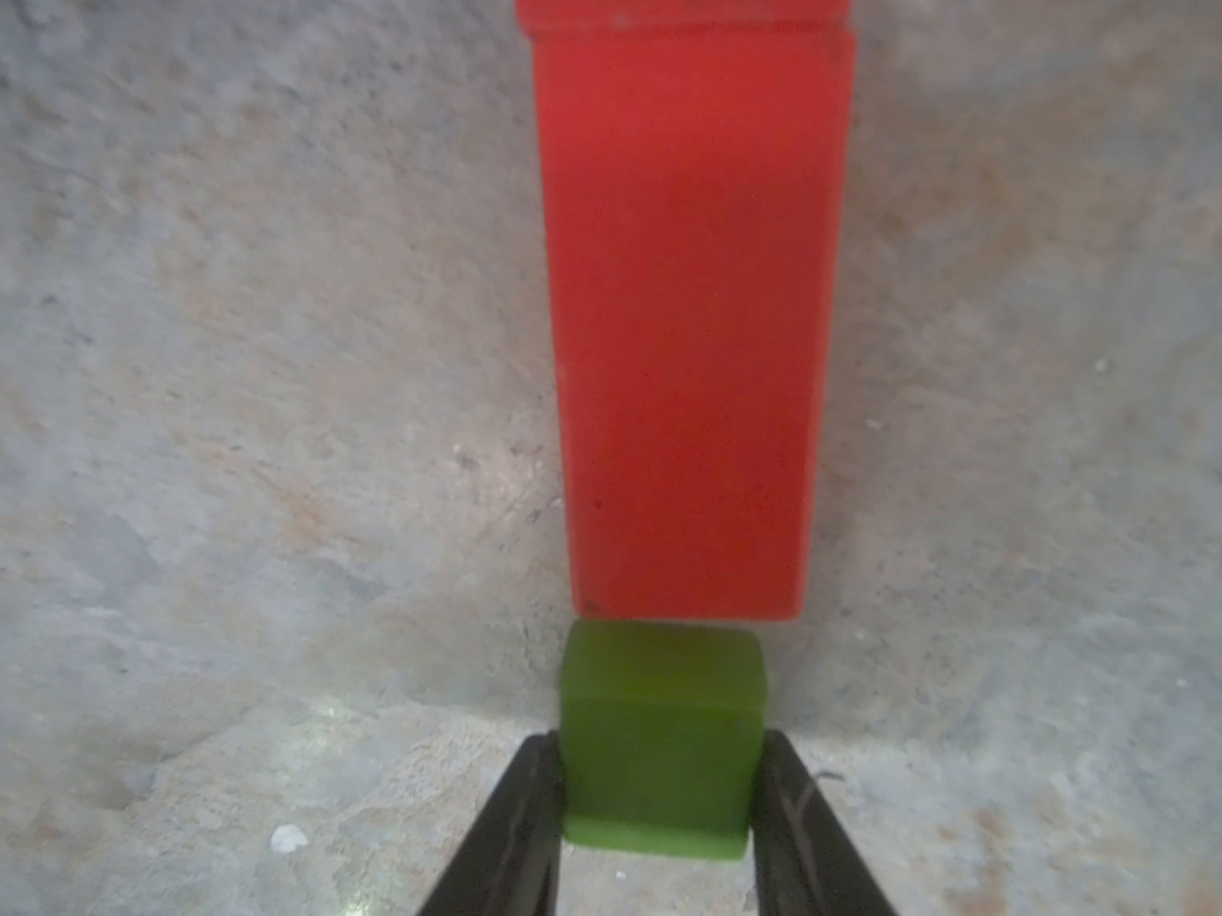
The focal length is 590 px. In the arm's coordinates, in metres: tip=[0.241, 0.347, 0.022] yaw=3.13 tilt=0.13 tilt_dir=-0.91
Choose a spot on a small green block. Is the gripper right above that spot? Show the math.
Small green block: pixel (661, 739)
Going straight down, the gripper lands at: (658, 752)
Offset right in the picture ~ 0.001 m
Offset up in the picture ~ 0.010 m
Picture right, in the arm's axes = (cos(yaw), sin(yaw)) = (cos(3.13), sin(3.13)) = (-1.000, 0.012)
Picture up, in the arm's axes = (-sin(yaw), cos(yaw)) = (-0.012, -1.000)
Move = offset right * picture right + offset up * picture up = 0.001 * (-1.000, 0.012) + 0.010 * (-0.012, -1.000) = (-0.001, -0.010) m
New position = tip + move = (0.241, 0.347) + (-0.001, -0.010) = (0.240, 0.337) m
Length of the move = sqrt((-0.001)**2 + (-0.010)**2) = 0.010 m
Lined up (within 0.02 m)? 0.010 < 0.02, so yes
